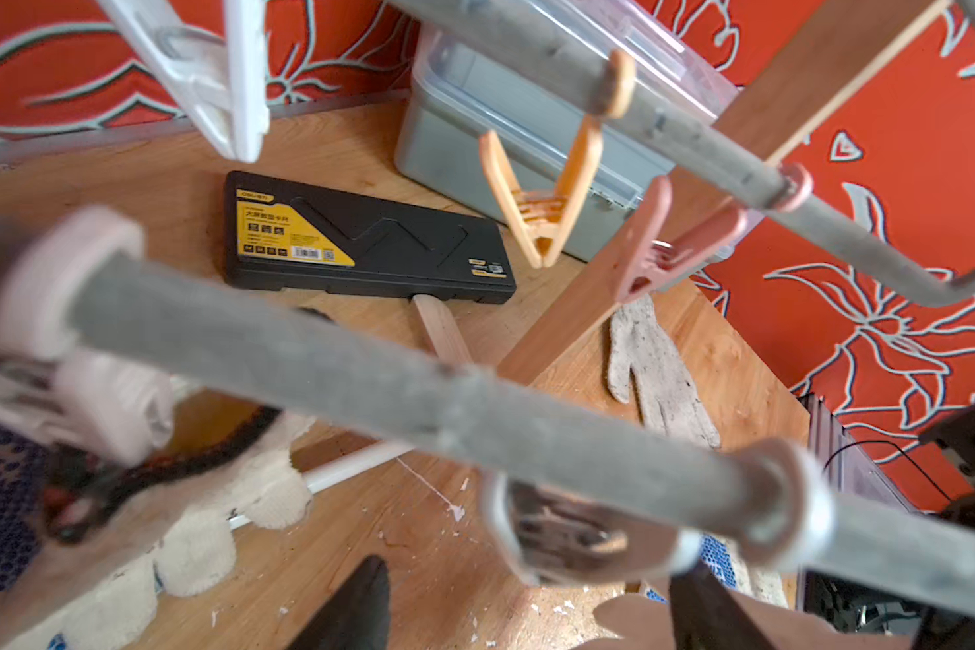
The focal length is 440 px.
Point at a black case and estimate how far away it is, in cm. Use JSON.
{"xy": [419, 251], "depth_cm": 40.5}
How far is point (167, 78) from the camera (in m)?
0.102
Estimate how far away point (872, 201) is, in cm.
61.0
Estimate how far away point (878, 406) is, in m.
0.722
